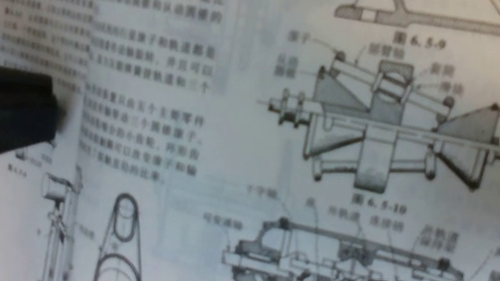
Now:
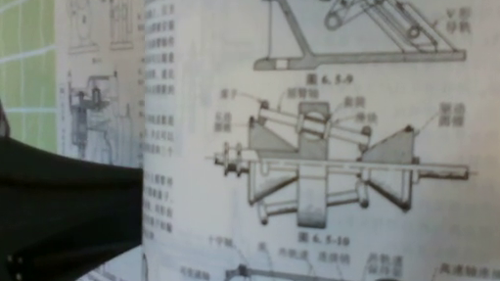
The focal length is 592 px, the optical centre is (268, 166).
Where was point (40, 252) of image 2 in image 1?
out of view
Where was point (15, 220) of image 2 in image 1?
out of view
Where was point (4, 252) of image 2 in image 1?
out of view
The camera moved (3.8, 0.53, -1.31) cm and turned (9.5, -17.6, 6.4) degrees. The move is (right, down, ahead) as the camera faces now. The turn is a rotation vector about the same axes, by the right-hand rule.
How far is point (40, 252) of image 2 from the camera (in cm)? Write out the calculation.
In image 1: out of view, so can't triangulate
Depth by eye ≈ 23.7 cm
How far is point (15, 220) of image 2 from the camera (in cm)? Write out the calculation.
In image 1: out of view, so can't triangulate
Depth by eye ≈ 22.6 cm
